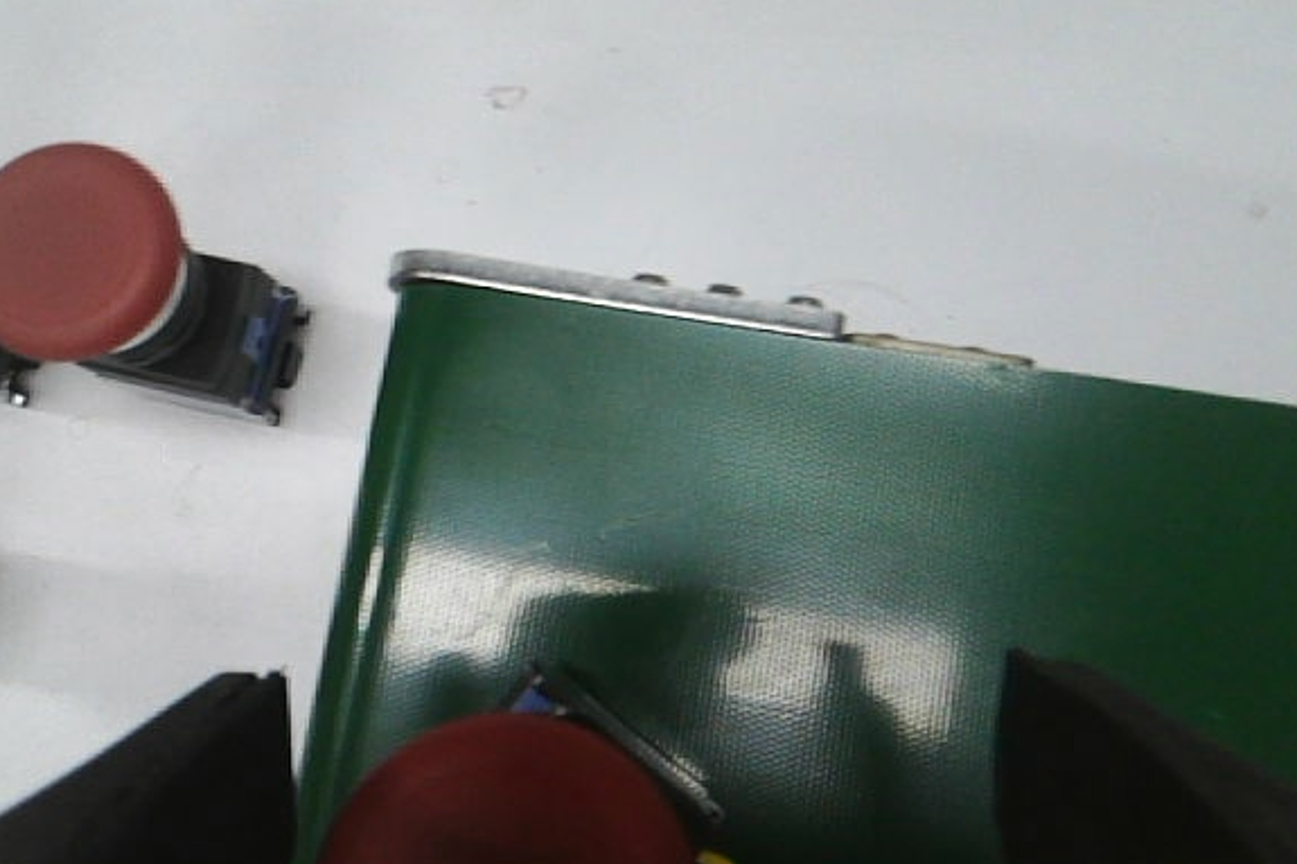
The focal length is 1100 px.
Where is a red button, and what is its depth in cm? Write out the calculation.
Pixel: (71, 251)
Edges: (21, 156), (117, 348)
Size in the image = √((117 - 21)² + (348 - 156)²) = 215 px
True size ≈ 3.7 cm
Depth = focal length × true size / size in the image = 1100 × 3.7 / 215 = 18.9 cm
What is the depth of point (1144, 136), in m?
0.268
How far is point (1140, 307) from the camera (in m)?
0.262
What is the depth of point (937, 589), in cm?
18.5
